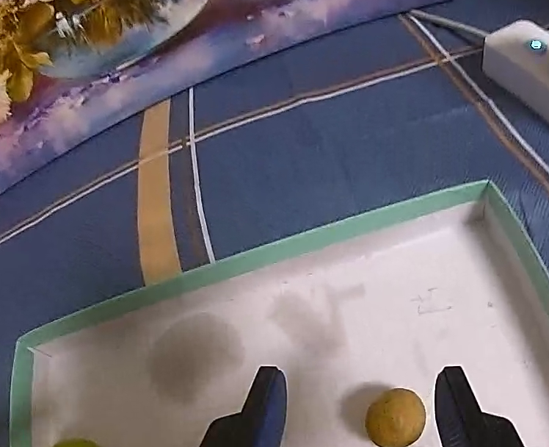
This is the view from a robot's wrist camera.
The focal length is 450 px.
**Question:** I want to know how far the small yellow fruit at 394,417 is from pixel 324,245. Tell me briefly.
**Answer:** About 9.2 centimeters apart.

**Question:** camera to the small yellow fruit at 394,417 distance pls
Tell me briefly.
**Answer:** Estimated at 16.2 centimeters.

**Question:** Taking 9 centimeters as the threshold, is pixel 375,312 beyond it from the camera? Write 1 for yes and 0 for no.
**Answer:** 1

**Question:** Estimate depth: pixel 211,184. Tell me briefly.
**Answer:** It's about 28.8 centimeters away.

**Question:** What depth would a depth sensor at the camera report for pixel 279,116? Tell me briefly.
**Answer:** I'd say 31.1 centimeters.

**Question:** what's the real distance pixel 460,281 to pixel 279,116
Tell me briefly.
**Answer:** Approximately 17.2 centimeters.

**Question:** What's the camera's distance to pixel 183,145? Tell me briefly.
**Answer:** The depth is 32.4 centimeters.

